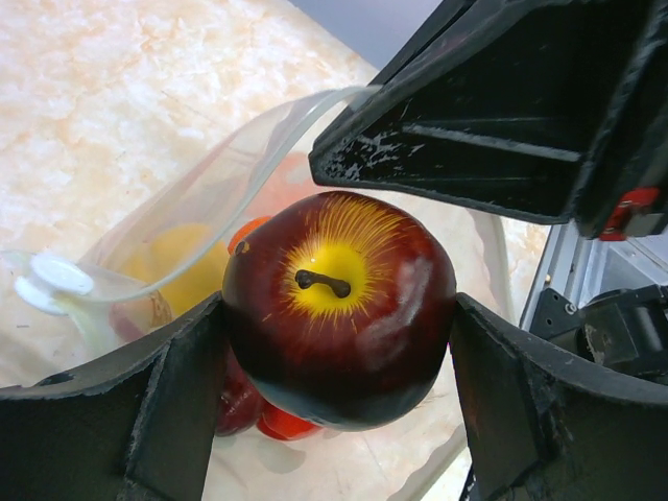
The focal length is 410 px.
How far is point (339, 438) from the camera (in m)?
0.335
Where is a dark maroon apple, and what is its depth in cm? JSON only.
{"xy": [339, 287], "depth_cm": 11.0}
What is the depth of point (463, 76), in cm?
10.3
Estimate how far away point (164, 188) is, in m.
0.378
